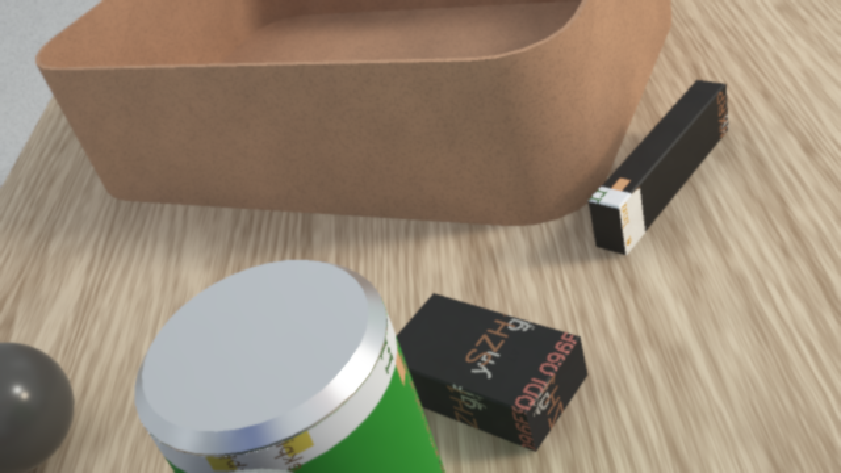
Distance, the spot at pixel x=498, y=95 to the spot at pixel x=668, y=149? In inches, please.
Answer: Approximately 3 inches
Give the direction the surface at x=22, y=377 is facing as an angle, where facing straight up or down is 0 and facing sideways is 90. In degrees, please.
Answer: Approximately 50 deg
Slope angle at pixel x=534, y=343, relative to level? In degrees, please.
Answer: Approximately 0 deg
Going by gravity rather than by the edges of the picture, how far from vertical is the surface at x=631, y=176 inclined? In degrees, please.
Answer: Approximately 90 deg
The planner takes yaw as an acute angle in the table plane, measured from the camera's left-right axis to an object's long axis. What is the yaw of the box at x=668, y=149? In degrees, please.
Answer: Approximately 51 deg
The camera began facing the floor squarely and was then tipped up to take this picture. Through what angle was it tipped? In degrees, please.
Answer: Approximately 54 deg
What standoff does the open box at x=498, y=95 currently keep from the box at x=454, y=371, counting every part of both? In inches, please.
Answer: Approximately 3 inches
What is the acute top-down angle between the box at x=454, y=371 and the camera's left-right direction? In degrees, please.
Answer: Approximately 36 deg
